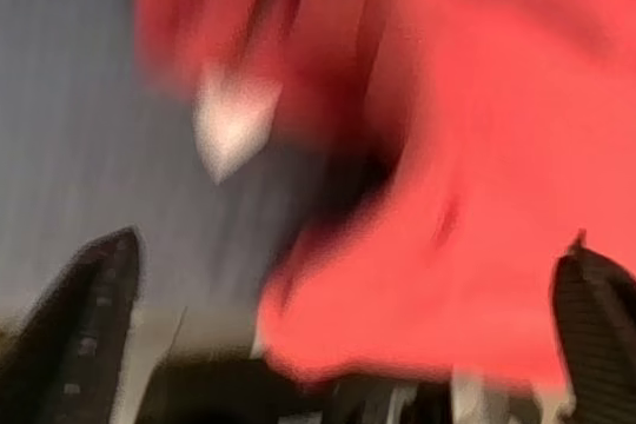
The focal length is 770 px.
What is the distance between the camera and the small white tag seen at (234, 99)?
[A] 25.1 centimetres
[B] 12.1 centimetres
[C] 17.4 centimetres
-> [C] 17.4 centimetres
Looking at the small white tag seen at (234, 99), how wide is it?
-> 1.9 centimetres.
